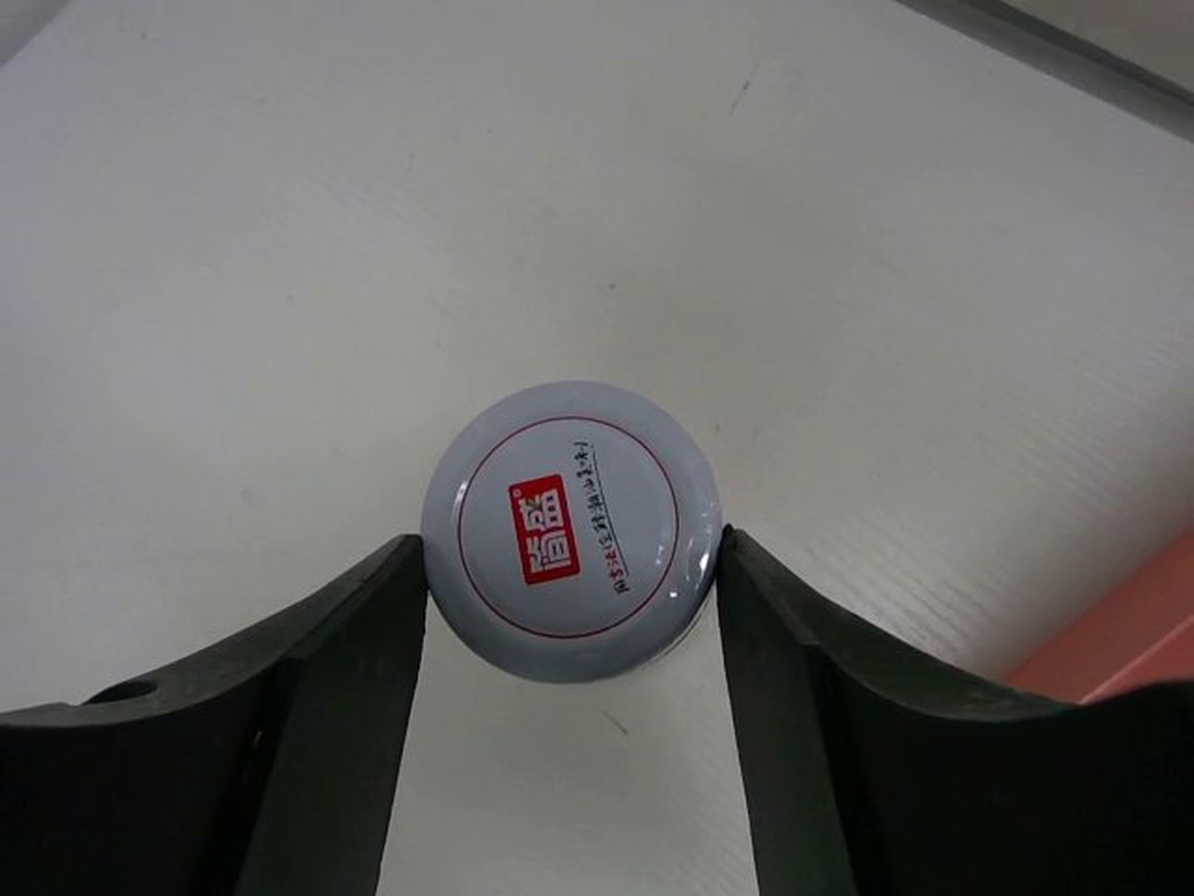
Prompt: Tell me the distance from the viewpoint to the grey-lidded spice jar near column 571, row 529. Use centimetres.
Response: 14.1 cm.

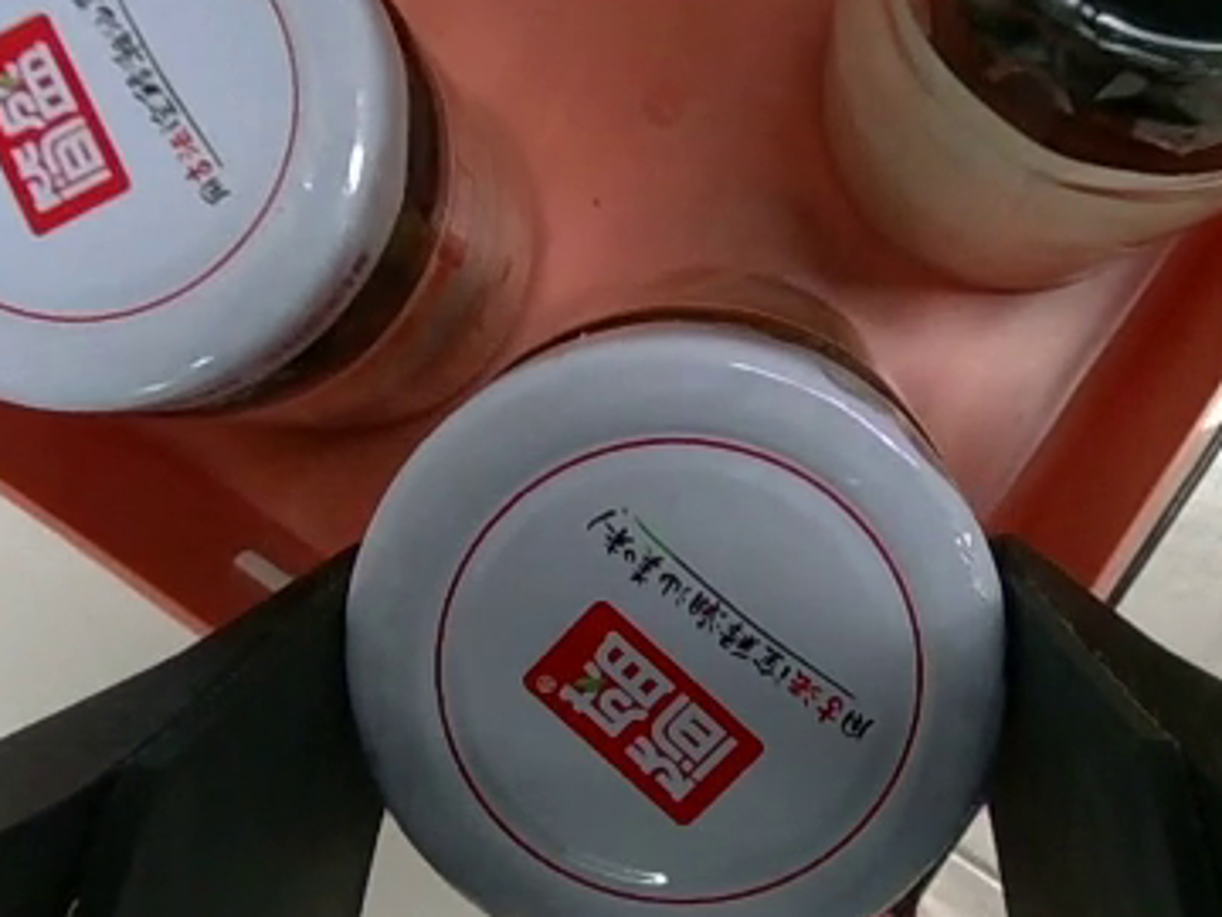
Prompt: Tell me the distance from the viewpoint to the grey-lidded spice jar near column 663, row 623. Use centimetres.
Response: 11.8 cm.

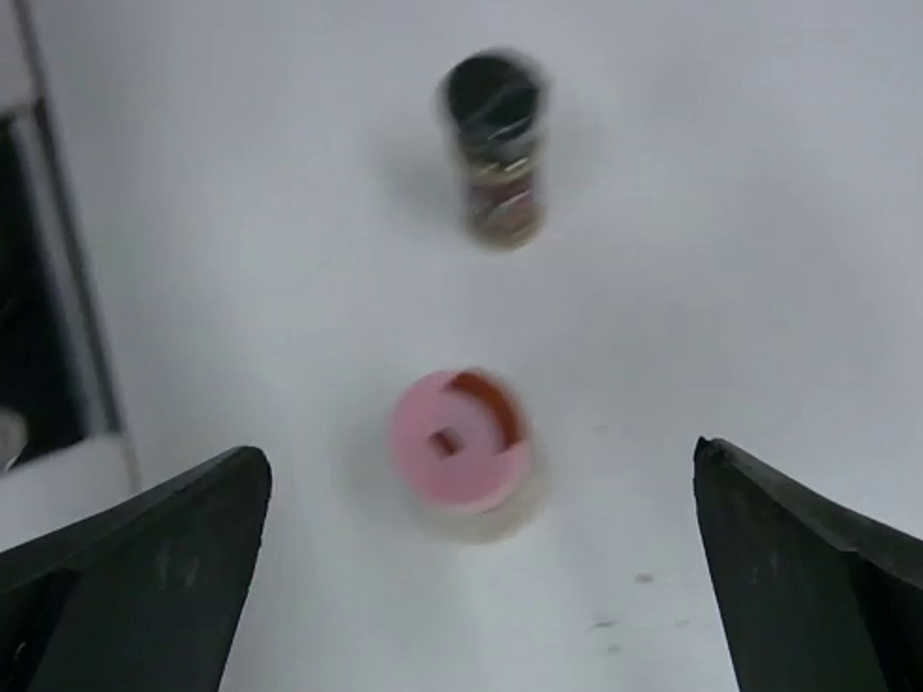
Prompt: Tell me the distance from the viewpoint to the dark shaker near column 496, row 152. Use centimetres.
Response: 30.0 cm.

